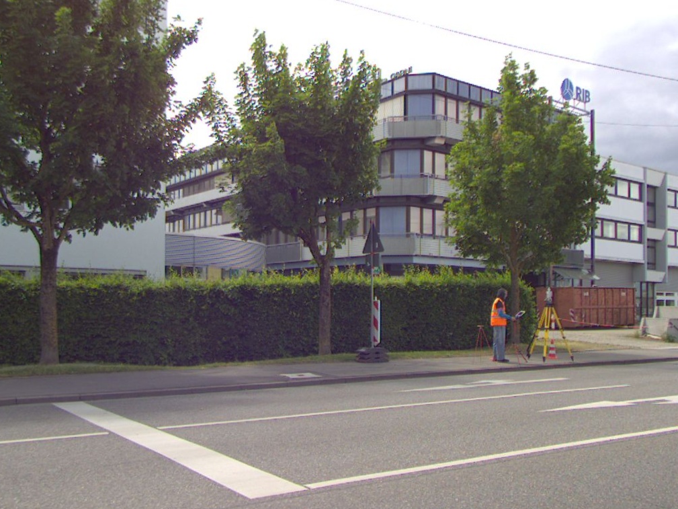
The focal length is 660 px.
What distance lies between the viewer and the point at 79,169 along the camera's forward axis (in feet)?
42.9

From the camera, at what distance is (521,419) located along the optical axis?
7.76 metres

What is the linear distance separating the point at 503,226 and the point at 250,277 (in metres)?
8.22

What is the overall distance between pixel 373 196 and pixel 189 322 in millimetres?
25315

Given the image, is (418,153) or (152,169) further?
(418,153)

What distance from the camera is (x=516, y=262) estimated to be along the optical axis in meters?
22.7

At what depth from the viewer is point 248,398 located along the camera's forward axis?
8.98 m

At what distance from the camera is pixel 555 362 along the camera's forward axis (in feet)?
54.5

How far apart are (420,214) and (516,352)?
26.5m

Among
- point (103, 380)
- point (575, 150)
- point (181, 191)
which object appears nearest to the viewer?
point (103, 380)

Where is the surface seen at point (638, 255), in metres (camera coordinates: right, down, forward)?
(25.76, 0.17, 61.80)

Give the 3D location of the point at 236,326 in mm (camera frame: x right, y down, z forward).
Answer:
(-3010, 1998, 18934)

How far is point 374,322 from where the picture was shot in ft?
55.7

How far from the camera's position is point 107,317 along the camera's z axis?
57.0 ft

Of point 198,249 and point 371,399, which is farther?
point 198,249

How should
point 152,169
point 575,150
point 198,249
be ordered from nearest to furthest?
1. point 152,169
2. point 575,150
3. point 198,249

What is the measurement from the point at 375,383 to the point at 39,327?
7483 millimetres

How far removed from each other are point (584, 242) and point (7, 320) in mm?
49114

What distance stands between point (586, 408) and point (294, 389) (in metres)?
4.07

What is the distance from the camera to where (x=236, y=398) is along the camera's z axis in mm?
9241

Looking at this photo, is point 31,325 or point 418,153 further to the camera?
point 418,153

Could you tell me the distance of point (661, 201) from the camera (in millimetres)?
64989

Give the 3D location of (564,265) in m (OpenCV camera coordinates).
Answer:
(16.17, 0.81, 50.82)
